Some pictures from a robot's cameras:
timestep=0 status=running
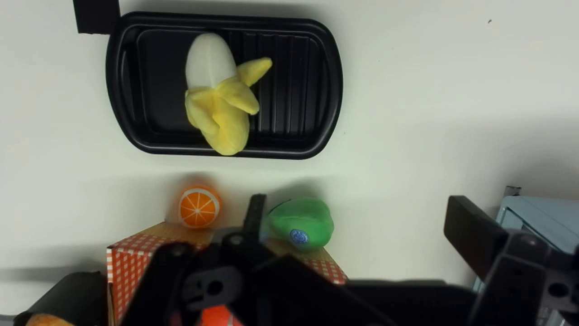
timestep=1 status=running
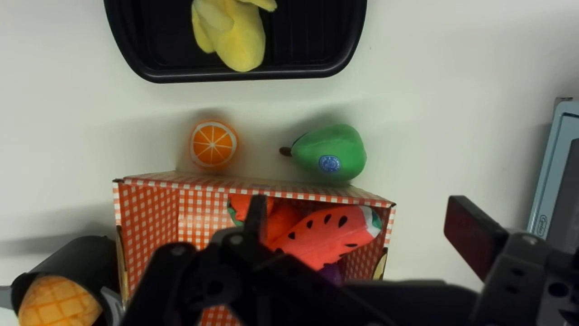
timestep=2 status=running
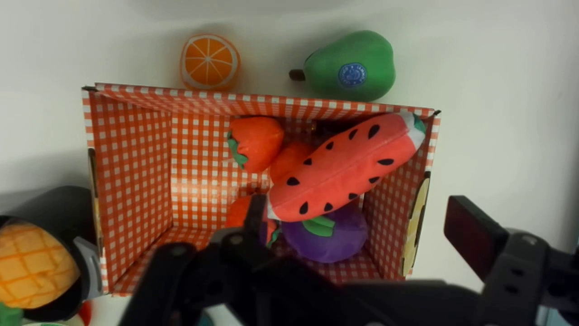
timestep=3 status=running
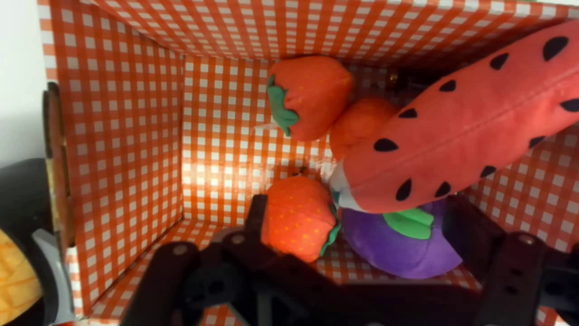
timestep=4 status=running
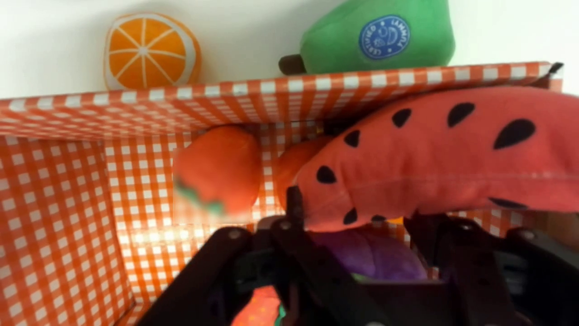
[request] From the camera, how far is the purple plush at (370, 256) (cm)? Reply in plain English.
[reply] 19.1 centimetres, roughly.
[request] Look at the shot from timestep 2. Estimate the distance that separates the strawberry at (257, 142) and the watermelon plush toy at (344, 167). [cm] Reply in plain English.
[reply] They're about 9.0 centimetres apart.
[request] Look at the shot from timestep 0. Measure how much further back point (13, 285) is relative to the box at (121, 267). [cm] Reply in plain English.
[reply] It's 11.4 centimetres farther away.
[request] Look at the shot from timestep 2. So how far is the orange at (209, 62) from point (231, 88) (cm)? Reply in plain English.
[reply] Approximately 3.3 centimetres.
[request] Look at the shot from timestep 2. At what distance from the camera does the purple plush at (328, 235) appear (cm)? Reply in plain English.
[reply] Roughly 29.8 centimetres.
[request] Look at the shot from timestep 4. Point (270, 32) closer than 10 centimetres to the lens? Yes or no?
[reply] No.
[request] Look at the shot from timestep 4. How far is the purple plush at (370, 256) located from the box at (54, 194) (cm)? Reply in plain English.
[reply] That's roughly 18.6 centimetres.
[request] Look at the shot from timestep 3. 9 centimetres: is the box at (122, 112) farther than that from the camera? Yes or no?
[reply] Yes.
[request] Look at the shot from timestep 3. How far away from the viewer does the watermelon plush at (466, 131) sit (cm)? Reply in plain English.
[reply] The depth is 14.4 centimetres.
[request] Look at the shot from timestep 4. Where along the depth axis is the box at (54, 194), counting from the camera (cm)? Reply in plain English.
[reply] Roughly 19.2 centimetres.
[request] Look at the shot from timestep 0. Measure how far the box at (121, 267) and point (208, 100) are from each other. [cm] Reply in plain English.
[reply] Approximately 21.6 centimetres.
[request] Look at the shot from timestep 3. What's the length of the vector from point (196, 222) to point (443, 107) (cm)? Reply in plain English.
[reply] Estimated: 20.0 centimetres.
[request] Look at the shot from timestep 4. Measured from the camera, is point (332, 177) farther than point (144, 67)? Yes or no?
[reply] No.
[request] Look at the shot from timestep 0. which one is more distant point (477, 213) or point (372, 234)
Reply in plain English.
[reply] Point (372, 234) is farther.
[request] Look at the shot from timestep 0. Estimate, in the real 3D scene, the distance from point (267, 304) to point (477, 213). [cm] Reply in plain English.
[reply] Roughly 9.3 centimetres.
